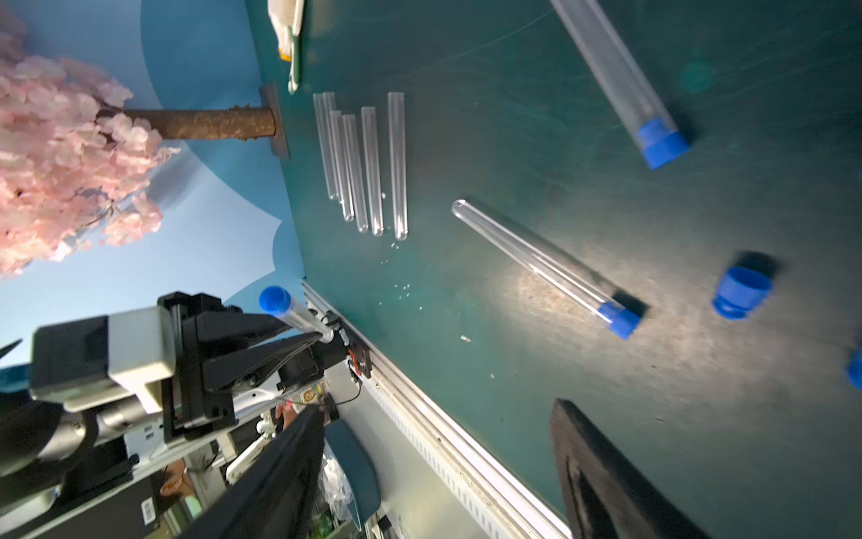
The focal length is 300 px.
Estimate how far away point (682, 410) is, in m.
0.174
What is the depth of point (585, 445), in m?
0.080
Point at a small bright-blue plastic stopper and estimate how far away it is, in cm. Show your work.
Position in the image: (274, 296)
Endpoints: (261, 293), (289, 307)
Apparent span = sqrt((289 - 261)^2 + (307 - 293)^2) = 31 px
Physical span ≈ 2.4 cm
Depth = focal length * physical span / apparent span = 300 * 2.4 / 31 = 23.2 cm
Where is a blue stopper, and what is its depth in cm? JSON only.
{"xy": [666, 144], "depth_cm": 14.3}
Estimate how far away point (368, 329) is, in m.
0.527
